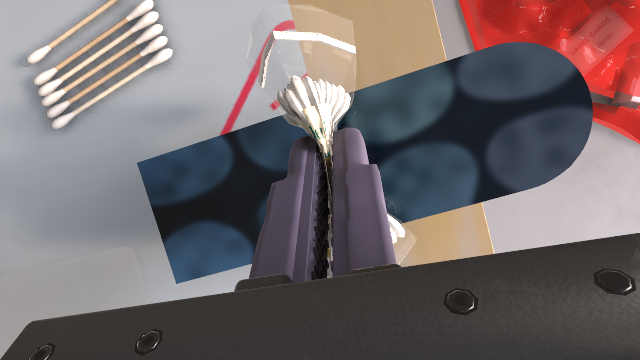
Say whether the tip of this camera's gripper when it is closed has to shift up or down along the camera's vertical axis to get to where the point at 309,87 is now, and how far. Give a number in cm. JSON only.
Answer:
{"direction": "up", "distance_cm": 2.1}

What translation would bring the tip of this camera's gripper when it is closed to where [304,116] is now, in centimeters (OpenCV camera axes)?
(-1.0, -1.2, -2.0)

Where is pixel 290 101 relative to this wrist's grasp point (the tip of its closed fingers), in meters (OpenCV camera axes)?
(-0.014, -0.017, -0.021)

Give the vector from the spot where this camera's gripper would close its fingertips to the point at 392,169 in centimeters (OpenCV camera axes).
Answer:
(2.9, 0.5, 2.5)

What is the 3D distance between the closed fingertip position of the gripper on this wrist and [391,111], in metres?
0.041

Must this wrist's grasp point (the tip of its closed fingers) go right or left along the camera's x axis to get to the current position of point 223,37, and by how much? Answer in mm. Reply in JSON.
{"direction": "left", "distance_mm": 49}

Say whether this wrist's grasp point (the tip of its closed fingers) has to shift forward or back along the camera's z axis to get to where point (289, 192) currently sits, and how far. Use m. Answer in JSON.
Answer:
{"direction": "back", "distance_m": 0.036}

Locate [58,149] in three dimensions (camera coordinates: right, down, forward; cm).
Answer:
(-13.4, -1.6, 20.0)

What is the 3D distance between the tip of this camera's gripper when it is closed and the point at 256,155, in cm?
4.8

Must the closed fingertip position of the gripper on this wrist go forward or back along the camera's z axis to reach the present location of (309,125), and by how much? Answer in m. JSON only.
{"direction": "back", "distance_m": 0.020}

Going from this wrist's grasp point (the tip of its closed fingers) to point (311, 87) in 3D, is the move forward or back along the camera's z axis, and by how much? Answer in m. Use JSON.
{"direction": "back", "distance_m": 0.022}

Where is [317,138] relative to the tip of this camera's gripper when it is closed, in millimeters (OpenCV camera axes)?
(-5, -4, -19)

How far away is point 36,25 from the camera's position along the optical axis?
195mm

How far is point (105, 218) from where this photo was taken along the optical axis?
19.9 cm

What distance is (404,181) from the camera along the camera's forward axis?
17.7 centimetres

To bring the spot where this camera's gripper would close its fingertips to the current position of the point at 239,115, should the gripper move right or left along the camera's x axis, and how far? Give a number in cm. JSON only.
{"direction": "left", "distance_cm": 4.2}

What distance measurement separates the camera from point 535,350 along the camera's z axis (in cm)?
4.9
